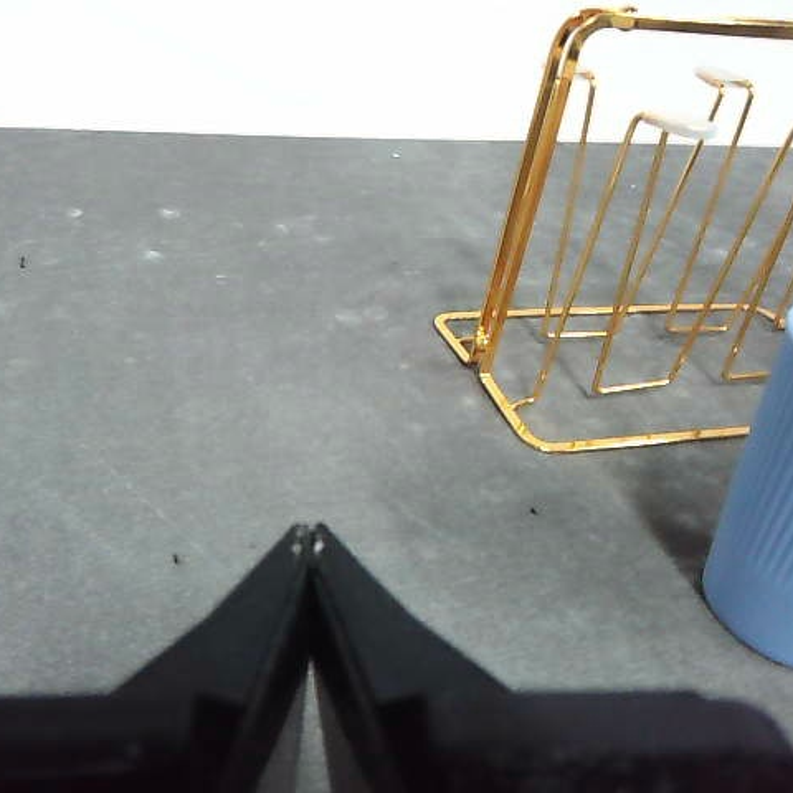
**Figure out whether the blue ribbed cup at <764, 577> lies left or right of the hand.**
I'm going with right.

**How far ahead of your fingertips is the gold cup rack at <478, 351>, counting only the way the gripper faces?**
26.6 cm more.

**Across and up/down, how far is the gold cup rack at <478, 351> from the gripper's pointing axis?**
Shift 9.0 cm to the right and 4.4 cm down.

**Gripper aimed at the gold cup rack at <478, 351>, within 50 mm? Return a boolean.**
false

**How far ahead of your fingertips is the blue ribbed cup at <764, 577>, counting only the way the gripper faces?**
Roughly 9.9 cm.

